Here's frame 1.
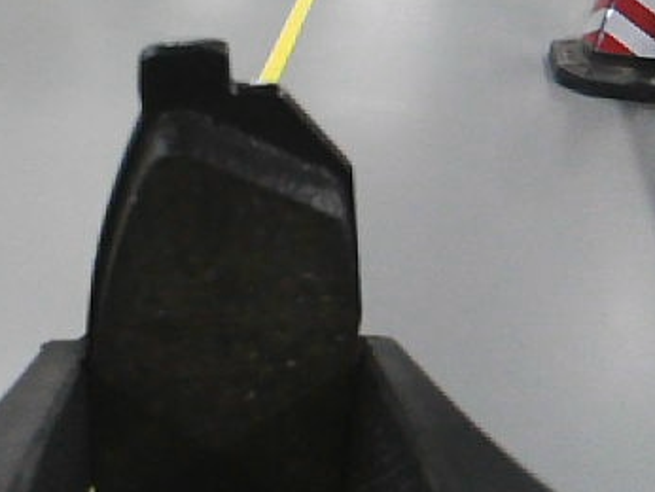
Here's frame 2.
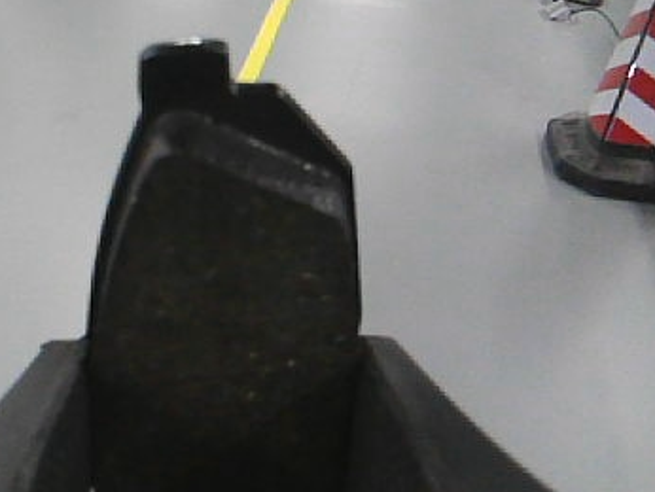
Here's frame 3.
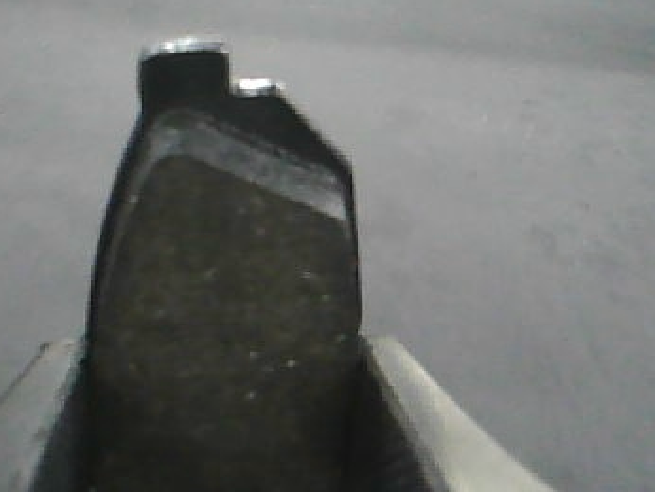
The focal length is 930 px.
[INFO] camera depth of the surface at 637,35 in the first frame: 2.8 meters.
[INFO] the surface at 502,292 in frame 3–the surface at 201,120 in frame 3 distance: 0.5 meters.
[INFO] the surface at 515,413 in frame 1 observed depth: 1.7 meters.
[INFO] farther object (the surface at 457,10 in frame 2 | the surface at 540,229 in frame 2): The surface at 457,10 in frame 2.
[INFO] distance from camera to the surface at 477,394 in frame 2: 1.7 meters.
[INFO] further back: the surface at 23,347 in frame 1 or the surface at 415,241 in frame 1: The surface at 415,241 in frame 1.
